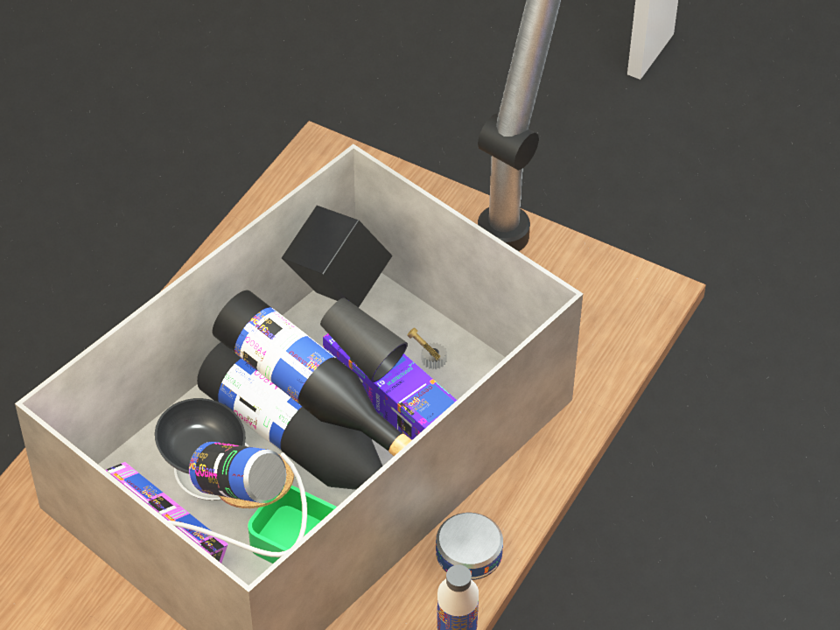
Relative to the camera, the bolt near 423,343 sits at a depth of 2.8 meters.
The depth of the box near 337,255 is 2.6 meters.
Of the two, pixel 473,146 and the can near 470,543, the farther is pixel 473,146.
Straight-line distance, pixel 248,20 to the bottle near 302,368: 1.9 meters.
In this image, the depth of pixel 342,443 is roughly 2.6 meters.
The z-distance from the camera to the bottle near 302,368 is 2.6 meters.
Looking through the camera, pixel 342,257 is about 2.7 meters away.
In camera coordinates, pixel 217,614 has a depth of 2.4 meters.
